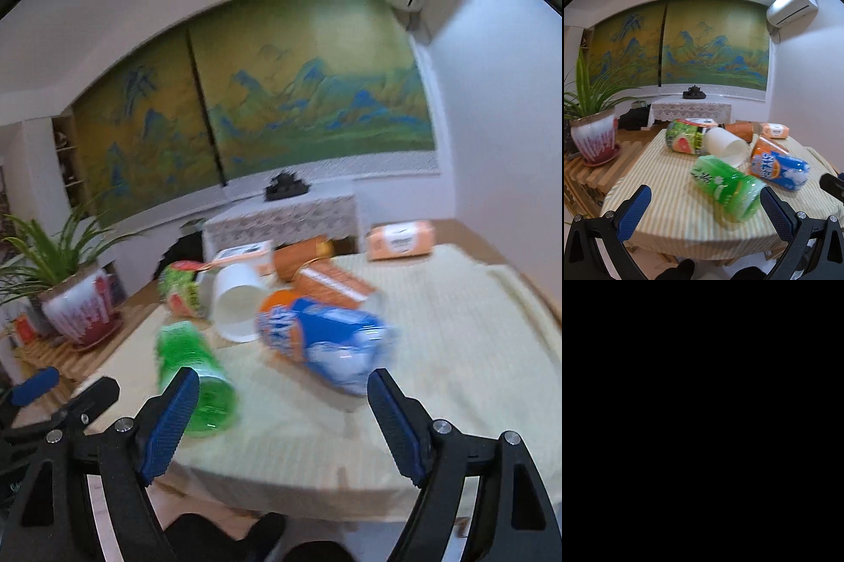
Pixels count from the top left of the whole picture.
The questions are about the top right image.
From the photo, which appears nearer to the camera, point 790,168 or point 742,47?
point 790,168

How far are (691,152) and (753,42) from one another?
73.45 inches

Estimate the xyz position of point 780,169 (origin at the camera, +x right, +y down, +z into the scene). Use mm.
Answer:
(146, 56, 220)

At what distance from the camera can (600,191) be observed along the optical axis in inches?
9.73

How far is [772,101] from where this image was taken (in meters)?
1.67

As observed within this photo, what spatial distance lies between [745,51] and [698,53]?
63.9 cm

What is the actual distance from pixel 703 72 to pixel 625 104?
1259 millimetres

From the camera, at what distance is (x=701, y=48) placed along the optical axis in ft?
4.76

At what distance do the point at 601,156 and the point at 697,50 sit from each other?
5.620ft

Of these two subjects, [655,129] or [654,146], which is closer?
[654,146]

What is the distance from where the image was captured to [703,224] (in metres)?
0.17

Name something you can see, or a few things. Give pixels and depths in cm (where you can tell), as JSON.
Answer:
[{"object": "green grapefruit cup", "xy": [684, 137], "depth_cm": 30.7}, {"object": "slatted wooden bench", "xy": [576, 170]}, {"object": "lace-covered side table", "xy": [690, 110]}, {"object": "striped tablecloth", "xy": [662, 190], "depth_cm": 22.5}, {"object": "potted plant", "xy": [595, 140], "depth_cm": 25.6}, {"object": "orange cup", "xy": [740, 130], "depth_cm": 39.9}]

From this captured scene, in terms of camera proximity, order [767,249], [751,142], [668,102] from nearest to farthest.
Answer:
[767,249] → [751,142] → [668,102]

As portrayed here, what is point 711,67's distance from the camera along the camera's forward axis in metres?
1.56

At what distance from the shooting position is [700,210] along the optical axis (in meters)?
0.19

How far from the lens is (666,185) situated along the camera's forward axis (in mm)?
238

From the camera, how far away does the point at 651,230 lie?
0.14 metres

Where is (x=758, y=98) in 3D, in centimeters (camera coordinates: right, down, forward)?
(76.7, -60.5, 170.8)
